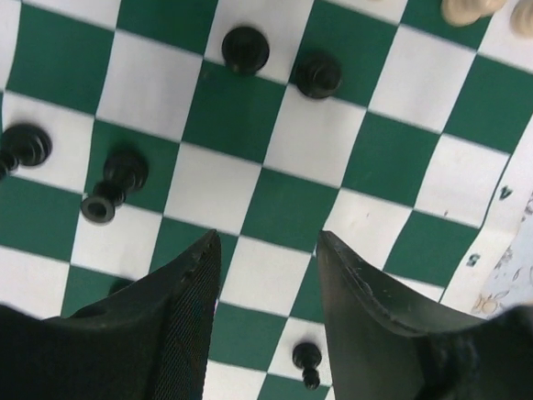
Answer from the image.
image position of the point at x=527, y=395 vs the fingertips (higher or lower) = lower
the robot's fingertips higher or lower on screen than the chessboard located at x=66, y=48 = lower
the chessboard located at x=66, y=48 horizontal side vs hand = left
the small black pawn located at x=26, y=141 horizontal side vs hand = left
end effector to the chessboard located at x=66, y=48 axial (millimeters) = 66
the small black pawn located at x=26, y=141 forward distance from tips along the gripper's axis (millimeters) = 37
